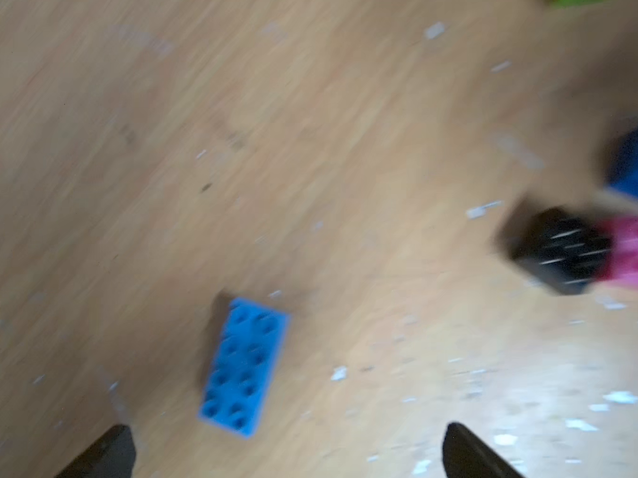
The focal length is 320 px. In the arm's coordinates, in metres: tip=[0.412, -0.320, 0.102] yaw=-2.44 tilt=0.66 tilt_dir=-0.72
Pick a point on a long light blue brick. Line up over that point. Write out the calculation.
Long light blue brick: at (244, 367)
Spot straight below the gripper: (298, 382)
Offset right in the picture ≈ -0.026 m
Offset up in the picture ≈ 0.011 m
Picture right, in the arm's axes = (cos(yaw), sin(yaw)) = (cos(-2.44), sin(-2.44)) = (-0.764, -0.645)
Picture up, in the arm's axes = (-sin(yaw), cos(yaw)) = (0.645, -0.764)
Move = offset right × picture right + offset up × picture up = -0.026 × (-0.764, -0.645) + 0.011 × (0.645, -0.764) = (0.027, 0.008) m
Goal = tip + move = (0.412, -0.320) + (0.027, 0.008) = (0.439, -0.312) m
Length of the move = √(0.027² + 0.008²) = 0.028 m
Lined up before the move (within 0.02 m)? 0.028 ≥ 0.02, so no
